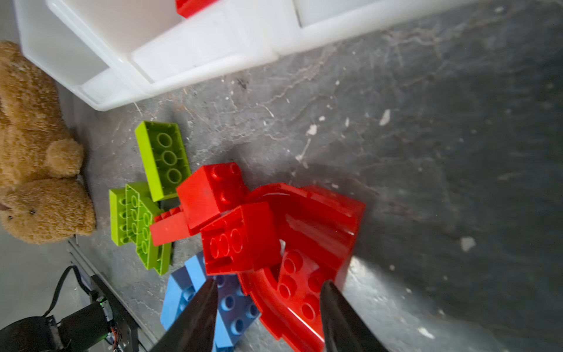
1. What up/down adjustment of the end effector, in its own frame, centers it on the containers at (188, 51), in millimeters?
up 97
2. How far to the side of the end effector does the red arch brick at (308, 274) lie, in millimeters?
right 18
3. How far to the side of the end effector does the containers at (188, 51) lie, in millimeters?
left 49
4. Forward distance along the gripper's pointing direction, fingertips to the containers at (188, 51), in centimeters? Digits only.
6.6
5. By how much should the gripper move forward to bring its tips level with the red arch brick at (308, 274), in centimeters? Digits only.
0.9
